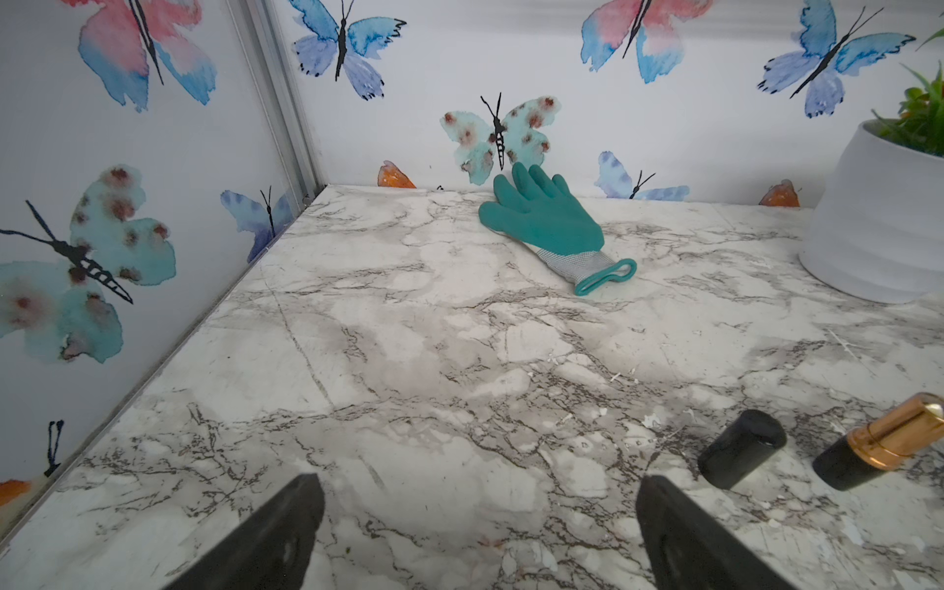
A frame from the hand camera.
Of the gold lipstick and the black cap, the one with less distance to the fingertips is the black cap.
